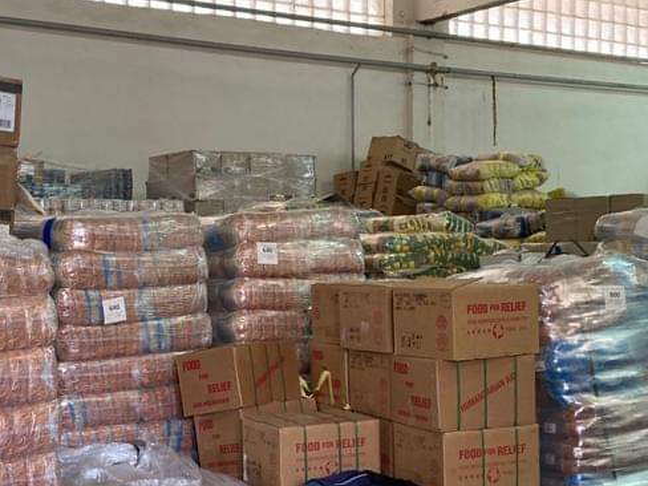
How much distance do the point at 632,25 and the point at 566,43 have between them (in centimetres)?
132

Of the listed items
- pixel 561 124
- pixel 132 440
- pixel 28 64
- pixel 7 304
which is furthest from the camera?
pixel 561 124

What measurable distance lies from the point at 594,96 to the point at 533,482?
9.51 m

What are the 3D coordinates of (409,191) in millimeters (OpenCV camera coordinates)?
(848, -513, 9999)

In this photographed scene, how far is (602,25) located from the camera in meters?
13.0

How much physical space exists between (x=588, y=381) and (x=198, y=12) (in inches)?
251

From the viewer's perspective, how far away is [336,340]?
4.57m

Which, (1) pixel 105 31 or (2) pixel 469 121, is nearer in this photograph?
(1) pixel 105 31

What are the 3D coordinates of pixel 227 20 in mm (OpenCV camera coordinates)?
(-956, -2193, 9690)

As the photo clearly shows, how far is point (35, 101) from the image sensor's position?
8507 mm

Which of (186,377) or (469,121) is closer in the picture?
(186,377)

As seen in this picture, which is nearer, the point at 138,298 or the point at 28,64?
the point at 138,298

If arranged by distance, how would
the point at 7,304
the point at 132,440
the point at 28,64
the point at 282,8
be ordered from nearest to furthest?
the point at 7,304, the point at 132,440, the point at 28,64, the point at 282,8

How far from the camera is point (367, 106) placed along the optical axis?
10.7 metres

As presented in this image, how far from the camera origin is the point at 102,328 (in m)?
4.25

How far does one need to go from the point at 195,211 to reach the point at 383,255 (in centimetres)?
287

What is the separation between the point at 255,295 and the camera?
188 inches

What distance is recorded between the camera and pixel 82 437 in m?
4.20

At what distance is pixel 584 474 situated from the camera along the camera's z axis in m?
4.32

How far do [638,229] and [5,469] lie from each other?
12.9 feet

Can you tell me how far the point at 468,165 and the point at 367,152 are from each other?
130 cm

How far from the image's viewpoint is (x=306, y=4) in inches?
411

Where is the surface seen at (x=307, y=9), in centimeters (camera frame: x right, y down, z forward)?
(-18, -246, 1044)
